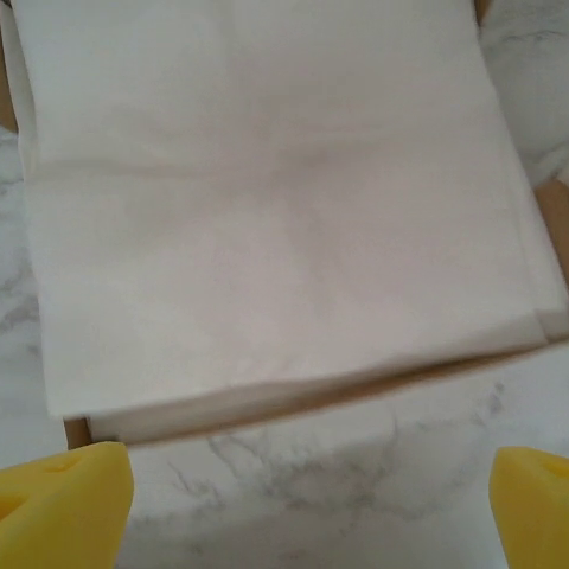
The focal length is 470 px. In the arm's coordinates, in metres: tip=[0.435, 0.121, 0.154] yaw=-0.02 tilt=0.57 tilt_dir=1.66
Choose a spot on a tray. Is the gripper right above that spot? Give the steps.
Tray: at (563, 262)
Going straight down, the gripper lands at: (327, 405)
Error right in the picture ≈ 0.095 m
Error up in the picture ≈ 0.058 m
Picture right, in the arm's axes = (cos(yaw), sin(yaw)) = (cos(-0.02), sin(-0.02)) = (1.000, -0.020)
Picture up, in the arm's axes = (-sin(yaw), cos(yaw)) = (0.020, 1.000)
Move = error right × picture right + error up × picture up = 0.095 × (1.000, -0.020) + 0.058 × (0.020, 1.000) = (0.096, 0.056) m
Target = tip + move = (0.435, 0.121) + (0.096, 0.056) = (0.531, 0.177) m
Distance to move = √(0.096² + 0.056²) = 0.111 m
Lined up (within 0.02 m)? 0.111 ≥ 0.02, so no
